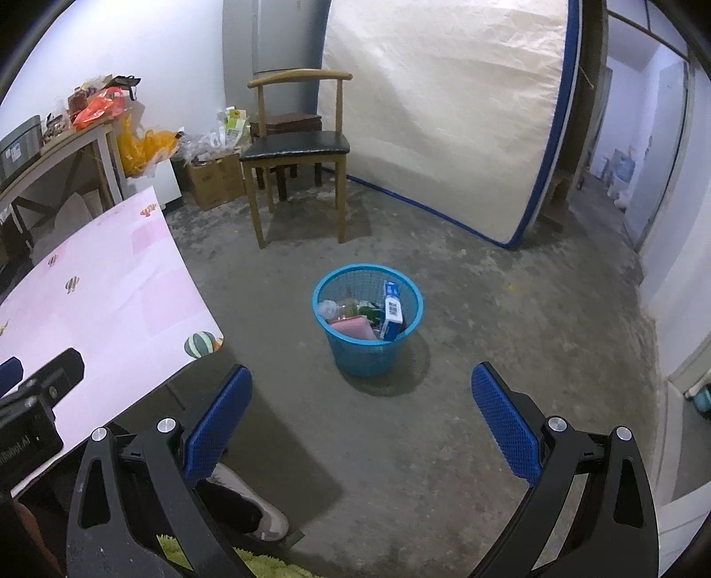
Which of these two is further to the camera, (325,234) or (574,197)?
(574,197)

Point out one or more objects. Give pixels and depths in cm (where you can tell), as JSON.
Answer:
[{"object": "shoe", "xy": [275, 524]}, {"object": "blue mesh trash basket", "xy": [346, 353]}, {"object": "black seat", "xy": [295, 149], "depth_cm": 85.3}, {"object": "wrapped mattress", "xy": [444, 111], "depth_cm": 104.3}, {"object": "blue toothpaste box", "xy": [392, 311], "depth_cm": 54.3}, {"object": "cardboard box", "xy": [215, 180], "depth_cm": 128.4}]

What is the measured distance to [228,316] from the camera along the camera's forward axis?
0.816 meters

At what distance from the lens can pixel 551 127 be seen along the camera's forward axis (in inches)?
30.09

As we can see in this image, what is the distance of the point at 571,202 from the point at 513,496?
259.1cm

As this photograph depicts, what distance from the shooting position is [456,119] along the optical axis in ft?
3.374

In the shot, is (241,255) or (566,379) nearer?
(566,379)

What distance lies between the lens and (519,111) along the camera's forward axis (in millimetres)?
823

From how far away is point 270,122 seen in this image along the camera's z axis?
1.148 m

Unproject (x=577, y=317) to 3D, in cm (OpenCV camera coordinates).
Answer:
(90.7, 10.9, 89.3)

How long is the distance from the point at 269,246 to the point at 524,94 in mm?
1285

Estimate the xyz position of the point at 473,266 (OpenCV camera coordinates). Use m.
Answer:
(0.462, -0.108, 1.079)

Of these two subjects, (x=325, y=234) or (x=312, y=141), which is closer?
(x=312, y=141)

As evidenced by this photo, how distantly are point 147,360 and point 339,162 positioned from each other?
0.871 m

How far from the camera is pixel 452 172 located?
3.884 feet

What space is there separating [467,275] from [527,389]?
1.666 feet

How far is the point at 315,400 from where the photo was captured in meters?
0.645

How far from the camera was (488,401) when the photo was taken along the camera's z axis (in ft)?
0.302
